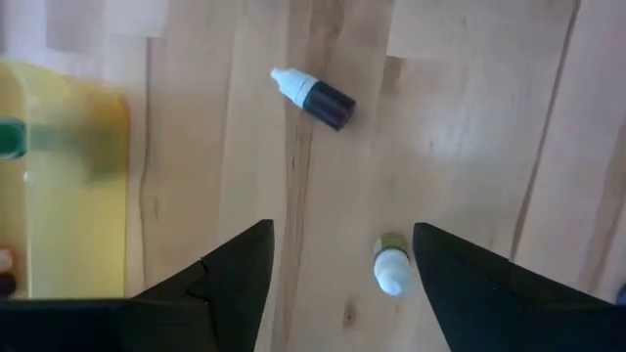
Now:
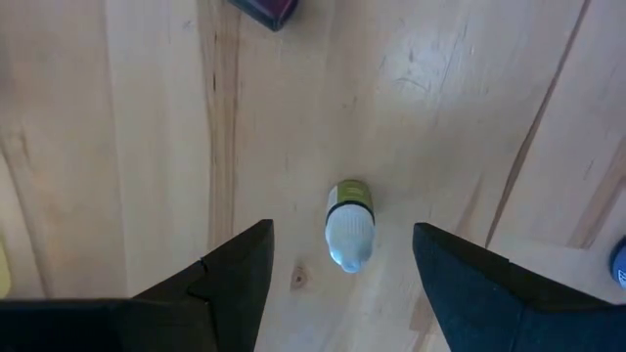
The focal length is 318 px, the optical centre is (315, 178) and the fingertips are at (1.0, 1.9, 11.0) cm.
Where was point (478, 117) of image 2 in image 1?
[483, 188]
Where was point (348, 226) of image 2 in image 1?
[390, 264]
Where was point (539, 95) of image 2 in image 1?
[526, 172]
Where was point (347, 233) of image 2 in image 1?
[389, 269]
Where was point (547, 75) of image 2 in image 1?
[530, 158]
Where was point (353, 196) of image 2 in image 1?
[393, 242]
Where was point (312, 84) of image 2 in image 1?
[362, 165]
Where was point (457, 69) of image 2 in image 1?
[464, 153]
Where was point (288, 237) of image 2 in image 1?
[340, 278]
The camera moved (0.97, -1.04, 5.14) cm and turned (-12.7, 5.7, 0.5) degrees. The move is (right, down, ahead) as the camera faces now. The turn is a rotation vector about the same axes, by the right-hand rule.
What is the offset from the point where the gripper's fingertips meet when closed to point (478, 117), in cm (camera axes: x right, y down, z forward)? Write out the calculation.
Match in image 1: (483, 188)
Lens distortion: small
Corrected for the turn = (483, 188) rotated by (12.7, -5.7, -0.5) degrees = (447, 117)
Parallax in x = 447 - 478 = -31 px
Pixels from centre = 447 - 315 = 132 px
Depth = (focal length * move right - pixels from centre * move ahead) / parallax = (318 * 0.97 - 132 * 5.14) / (-31) = (308.46 - 678.48) / (-31) = -370.02 / (-31) = 11.9 cm
Right of the camera = (x - centre x) * depth / focal length = (478 - 315) * 11.9 / 318 = 6.1 cm
Down from the camera = (y - centre y) * depth / focal length = (117 - 178) * 11.9 / 318 = -2.3 cm
Offset = (right, down, depth) - fingertips = (6.1, -2.3, 11.9) - (1.0, 1.9, 11.0) = (5.1, -4.2, 0.9) cm
Is that point where the fingertips would close? no
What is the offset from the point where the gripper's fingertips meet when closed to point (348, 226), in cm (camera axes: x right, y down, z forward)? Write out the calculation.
Match in image 1: (390, 264)
Lens distortion: small
Corrected for the turn = (390, 264) rotated by (12.7, -5.7, -0.5) degrees = (356, 190)
Parallax in y = 190 - 226 = -36 px
Pixels from centre = 190 - 178 = 12 px
Depth = (focal length * move down - pixels from centre * move ahead) / parallax = (318 * (-1.04) - 12 * 5.14) / (-36) = (-330.72 - 61.68) / (-36) = -392.4 / (-36) = 10.9 cm
Right of the camera = (x - centre x) * depth / focal length = (348 - 315) * 10.9 / 318 = 1.1 cm
Down from the camera = (y - centre y) * depth / focal length = (226 - 178) * 10.9 / 318 = 1.6 cm
Offset = (right, down, depth) - fingertips = (1.1, 1.6, 10.9) - (1.0, 1.9, 11.0) = (0.1, -0.3, -0.1) cm
Is that point where the fingertips would close? yes
